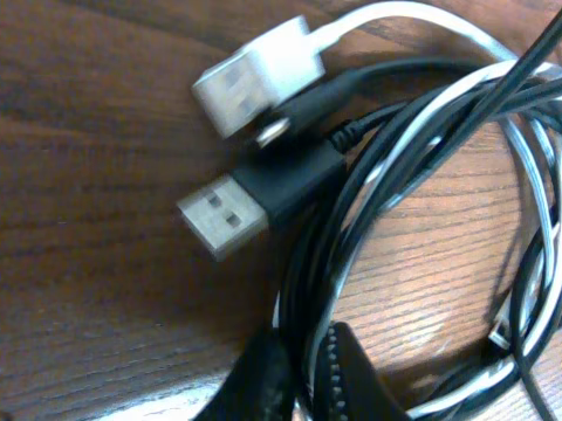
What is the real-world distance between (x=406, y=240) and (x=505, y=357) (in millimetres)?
74

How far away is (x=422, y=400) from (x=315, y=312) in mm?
82

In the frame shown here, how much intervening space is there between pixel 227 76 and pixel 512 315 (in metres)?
0.136

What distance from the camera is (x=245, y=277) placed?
0.302 feet

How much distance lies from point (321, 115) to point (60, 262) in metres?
0.061

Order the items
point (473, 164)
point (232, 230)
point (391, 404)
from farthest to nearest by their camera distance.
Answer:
point (473, 164) → point (232, 230) → point (391, 404)

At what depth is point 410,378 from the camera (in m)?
0.131

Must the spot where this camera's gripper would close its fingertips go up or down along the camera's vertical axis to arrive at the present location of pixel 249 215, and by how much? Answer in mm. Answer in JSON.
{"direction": "up", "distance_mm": 33}

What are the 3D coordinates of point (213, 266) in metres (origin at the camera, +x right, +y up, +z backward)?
(-0.015, -0.013, -0.088)

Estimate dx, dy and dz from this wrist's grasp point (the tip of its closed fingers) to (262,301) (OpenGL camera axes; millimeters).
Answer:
(-9, 11, -1)

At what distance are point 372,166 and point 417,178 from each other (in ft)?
0.044

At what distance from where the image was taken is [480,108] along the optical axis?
8.9 cm

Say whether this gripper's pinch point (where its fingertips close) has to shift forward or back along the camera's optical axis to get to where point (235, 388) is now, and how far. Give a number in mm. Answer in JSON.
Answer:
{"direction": "back", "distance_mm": 32}

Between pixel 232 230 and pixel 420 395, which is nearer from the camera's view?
pixel 232 230

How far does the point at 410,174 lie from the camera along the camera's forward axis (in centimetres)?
9.0

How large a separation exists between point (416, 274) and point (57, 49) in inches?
4.30

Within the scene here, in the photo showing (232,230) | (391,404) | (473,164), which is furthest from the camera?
(473,164)

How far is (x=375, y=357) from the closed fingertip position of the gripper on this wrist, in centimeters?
3.8

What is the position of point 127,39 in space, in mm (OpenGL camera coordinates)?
(-28, 31, -70)

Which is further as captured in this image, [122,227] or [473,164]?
[473,164]

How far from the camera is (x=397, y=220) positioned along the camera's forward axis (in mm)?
111

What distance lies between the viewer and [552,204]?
0.146m

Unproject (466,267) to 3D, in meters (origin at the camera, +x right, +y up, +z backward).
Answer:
(0.067, -0.020, -0.133)

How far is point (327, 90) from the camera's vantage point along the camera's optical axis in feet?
0.281

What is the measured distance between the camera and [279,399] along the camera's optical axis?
0.235ft

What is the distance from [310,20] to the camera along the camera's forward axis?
8.5 centimetres
